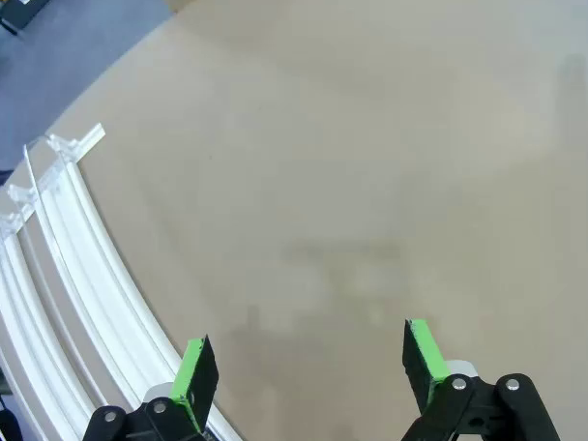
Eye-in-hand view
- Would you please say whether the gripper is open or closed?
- It is open.
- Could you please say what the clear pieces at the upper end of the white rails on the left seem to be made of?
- They seem to be made of clear plastic.
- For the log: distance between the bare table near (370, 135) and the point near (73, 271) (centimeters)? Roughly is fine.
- 28 cm.
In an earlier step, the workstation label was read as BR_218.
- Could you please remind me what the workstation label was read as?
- BR_218
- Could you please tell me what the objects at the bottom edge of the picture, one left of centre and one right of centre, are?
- They are the two black gripper fingers with bright green pads.
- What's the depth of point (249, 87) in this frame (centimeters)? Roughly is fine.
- 28 cm.
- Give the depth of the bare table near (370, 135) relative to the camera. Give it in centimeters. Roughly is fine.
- 26 cm.
